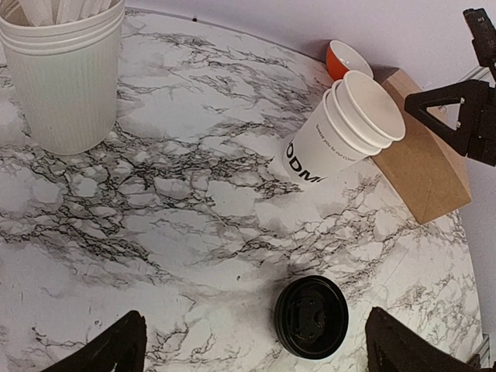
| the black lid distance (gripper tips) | 0.18 m |
